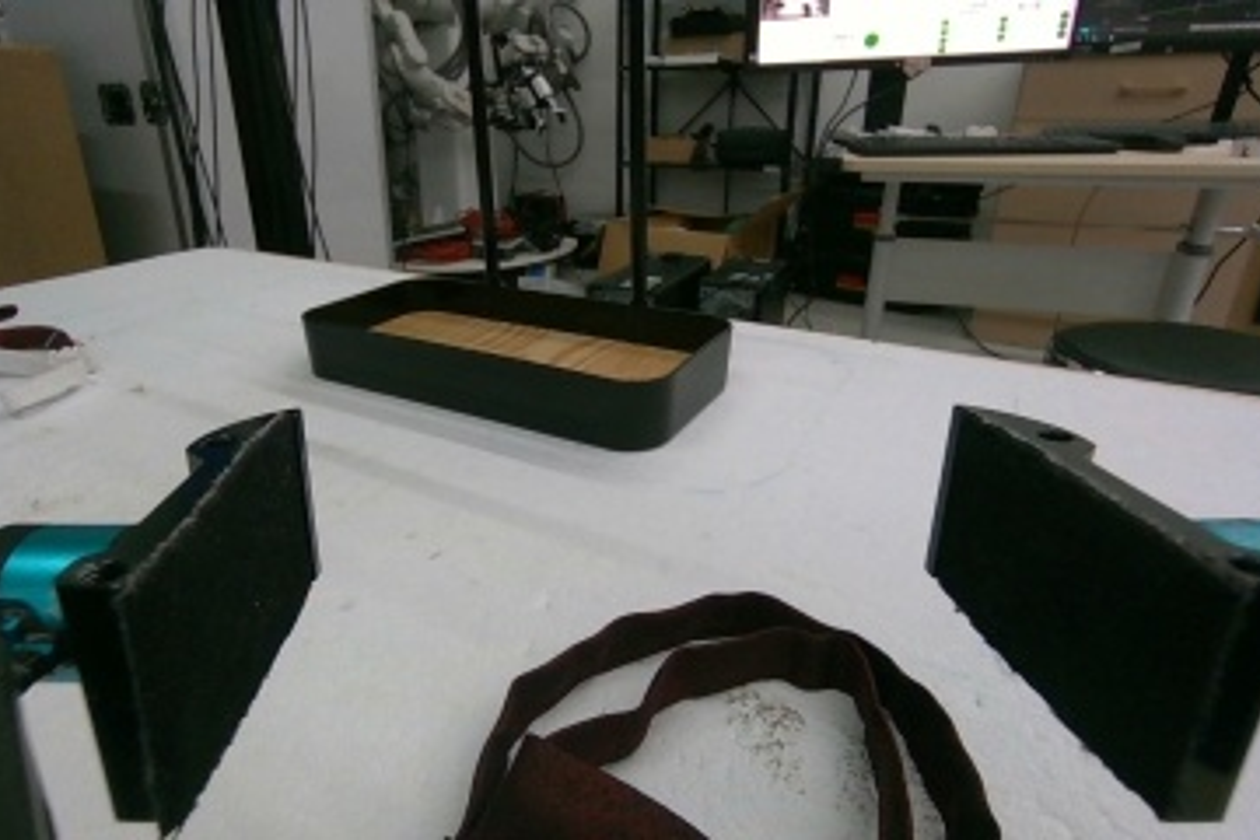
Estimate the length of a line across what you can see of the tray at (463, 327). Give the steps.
Real span: about 19.7 cm
Opposite edges: (307, 333), (719, 390)
Span in the image = sqrt((719 - 307)^2 + (390 - 333)^2) = 416 px
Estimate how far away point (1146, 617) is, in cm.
7.1
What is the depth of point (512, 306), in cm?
42.1
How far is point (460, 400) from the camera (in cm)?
33.6
